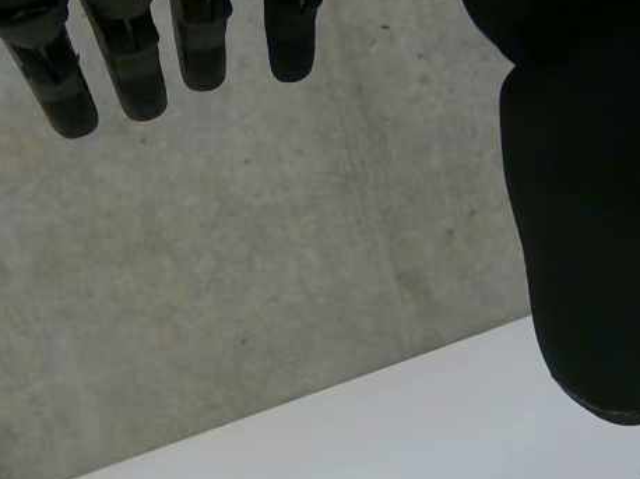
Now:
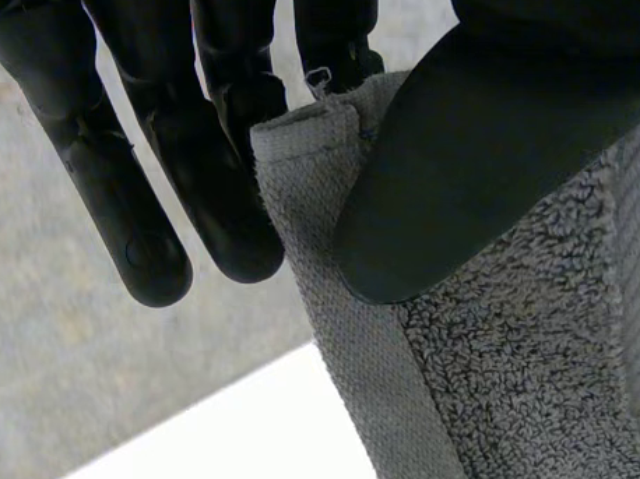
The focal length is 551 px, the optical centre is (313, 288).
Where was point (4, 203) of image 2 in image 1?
[117, 219]
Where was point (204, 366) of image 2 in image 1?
[262, 384]
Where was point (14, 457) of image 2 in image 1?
[90, 435]
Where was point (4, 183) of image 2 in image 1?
[120, 202]
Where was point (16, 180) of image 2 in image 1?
[130, 201]
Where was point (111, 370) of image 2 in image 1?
[182, 375]
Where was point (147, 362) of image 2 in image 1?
[214, 373]
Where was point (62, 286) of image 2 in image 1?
[153, 297]
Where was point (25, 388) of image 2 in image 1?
[108, 379]
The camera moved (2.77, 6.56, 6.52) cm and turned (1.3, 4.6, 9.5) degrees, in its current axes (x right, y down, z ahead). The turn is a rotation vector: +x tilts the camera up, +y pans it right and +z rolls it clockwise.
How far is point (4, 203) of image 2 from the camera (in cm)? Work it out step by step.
In image 1: (117, 219)
Lens distortion: small
Corrected for the turn = (117, 219) rotated by (-1.3, -4.6, -9.5) degrees = (58, 268)
Parallax in y = 268 - 203 = 65 px
Pixels from centre = 268 - 288 = -20 px
Depth = (focal length * move down - pixels from centre * move ahead) / parallax = (551 * 6.56 - (-20) * 6.52) / 65 = (3614.56 - (-130.4)) / 65 = 3744.96 / 65 = 57.6 cm
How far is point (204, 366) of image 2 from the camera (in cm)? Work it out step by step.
In image 1: (262, 384)
Lens distortion: small
Corrected for the turn = (262, 384) rotated by (-1.3, -4.6, -9.5) degrees = (235, 409)
Parallax in y = 409 - 366 = 43 px
Pixels from centre = 409 - 288 = 121 px
Depth = (focal length * move down - pixels from centre * move ahead) / parallax = (551 * 6.56 - 121 * 6.52) / 43 = (3614.56 - 788.92) / 43 = 2825.64 / 43 = 65.7 cm
